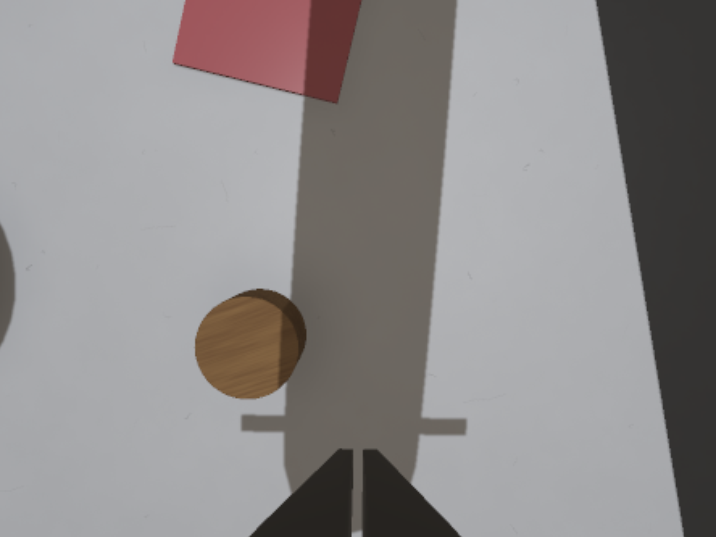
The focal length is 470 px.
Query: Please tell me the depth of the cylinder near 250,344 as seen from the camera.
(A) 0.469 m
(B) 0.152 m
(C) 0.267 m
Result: (C)
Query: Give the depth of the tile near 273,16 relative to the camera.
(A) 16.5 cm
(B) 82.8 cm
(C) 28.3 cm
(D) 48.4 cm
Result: (C)
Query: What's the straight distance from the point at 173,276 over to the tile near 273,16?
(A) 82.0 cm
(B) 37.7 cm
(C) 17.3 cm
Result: (C)
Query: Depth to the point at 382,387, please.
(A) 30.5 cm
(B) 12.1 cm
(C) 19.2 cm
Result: (A)
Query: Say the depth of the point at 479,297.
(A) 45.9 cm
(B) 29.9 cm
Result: (B)
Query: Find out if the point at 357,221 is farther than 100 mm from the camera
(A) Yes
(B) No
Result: (A)
